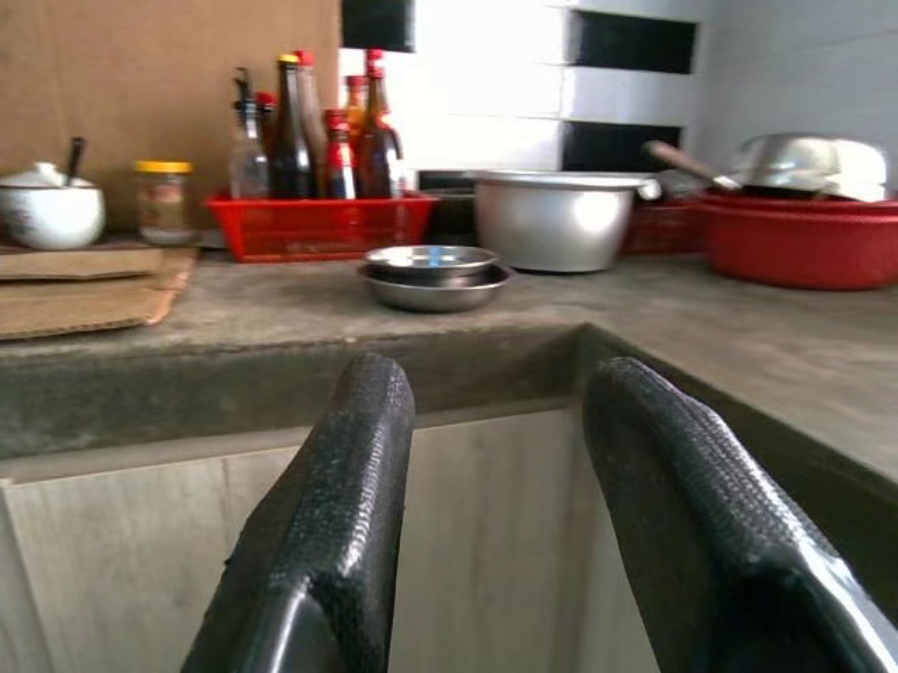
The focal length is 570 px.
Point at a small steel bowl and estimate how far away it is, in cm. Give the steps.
Pixel: (431, 297)
Endpoints: (369, 289), (501, 287)
Size in pixels = sqrt((501 - 369)^2 + (289 - 287)^2) = 132 px
Physical size: about 12.7 cm
Distance = focal length * physical size / size in pixels = 570 * 12.7 / 132 = 54.8 cm
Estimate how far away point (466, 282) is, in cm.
56.8
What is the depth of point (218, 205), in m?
0.717
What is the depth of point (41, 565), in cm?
45.6
